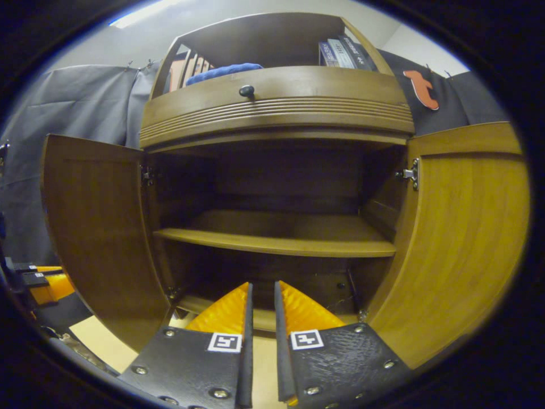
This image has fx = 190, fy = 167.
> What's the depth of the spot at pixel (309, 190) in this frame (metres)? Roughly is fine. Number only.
0.59
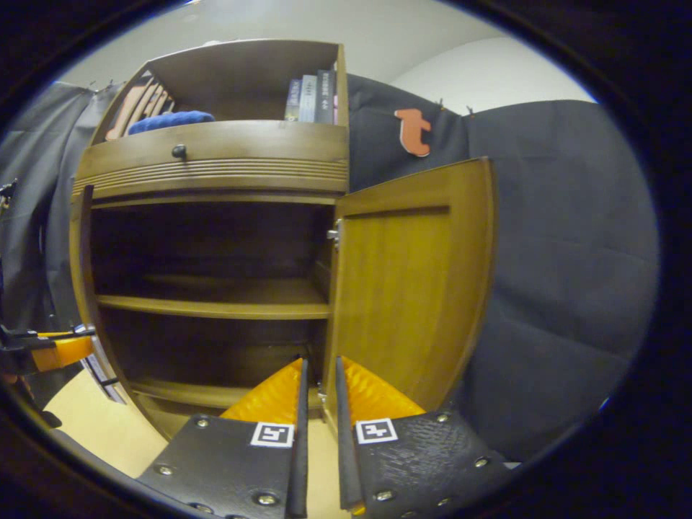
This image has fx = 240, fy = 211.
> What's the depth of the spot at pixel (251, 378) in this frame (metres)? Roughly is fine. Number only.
0.51
